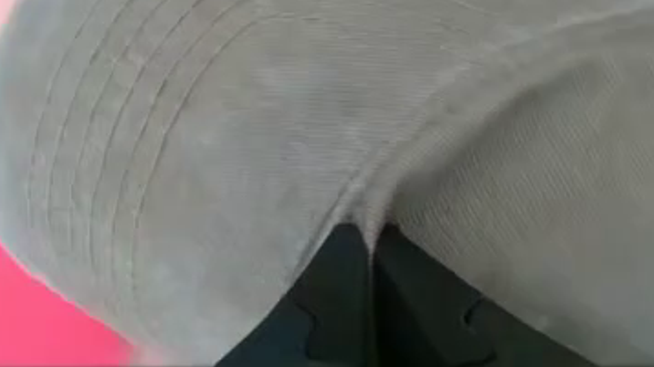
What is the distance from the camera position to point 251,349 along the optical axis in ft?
0.210

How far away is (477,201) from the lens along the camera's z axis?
11.1 centimetres

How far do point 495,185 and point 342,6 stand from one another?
4.6 centimetres

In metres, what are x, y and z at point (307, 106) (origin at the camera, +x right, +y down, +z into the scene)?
(-0.004, -0.015, 0.113)

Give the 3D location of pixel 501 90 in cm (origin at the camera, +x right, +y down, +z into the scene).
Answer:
(3.2, -1.7, 11.0)

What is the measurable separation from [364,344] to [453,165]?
48 mm

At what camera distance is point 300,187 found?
4.35 inches

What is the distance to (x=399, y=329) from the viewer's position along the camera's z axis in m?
0.079

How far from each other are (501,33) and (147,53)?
0.233ft

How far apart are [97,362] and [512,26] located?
19.6 cm

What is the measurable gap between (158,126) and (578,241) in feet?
0.280

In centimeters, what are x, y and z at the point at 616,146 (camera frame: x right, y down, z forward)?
(5.6, -0.7, 11.6)

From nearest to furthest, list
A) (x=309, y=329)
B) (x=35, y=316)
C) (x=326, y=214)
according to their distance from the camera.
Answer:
(x=309, y=329) → (x=326, y=214) → (x=35, y=316)

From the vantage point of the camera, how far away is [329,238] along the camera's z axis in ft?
0.327

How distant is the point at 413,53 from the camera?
0.376 ft

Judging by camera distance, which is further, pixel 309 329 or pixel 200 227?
pixel 200 227

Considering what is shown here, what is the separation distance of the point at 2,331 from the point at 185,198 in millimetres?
167

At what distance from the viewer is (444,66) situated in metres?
0.113

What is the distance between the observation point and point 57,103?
12.2 centimetres

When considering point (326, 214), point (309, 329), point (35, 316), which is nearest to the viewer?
point (309, 329)

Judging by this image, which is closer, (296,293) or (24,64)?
(296,293)

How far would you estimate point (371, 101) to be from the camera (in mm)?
112

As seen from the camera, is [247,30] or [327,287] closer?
[327,287]
